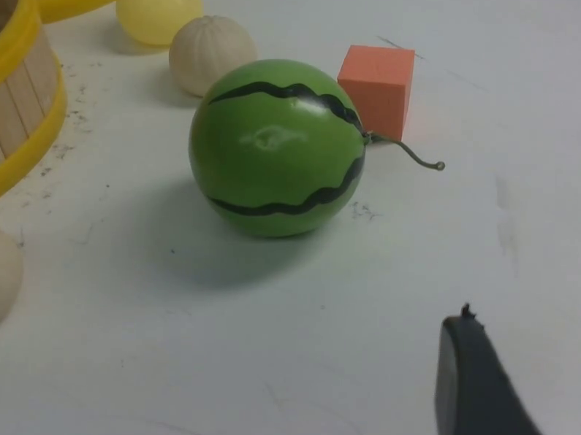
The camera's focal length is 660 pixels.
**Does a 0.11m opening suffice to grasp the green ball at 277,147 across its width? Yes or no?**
yes

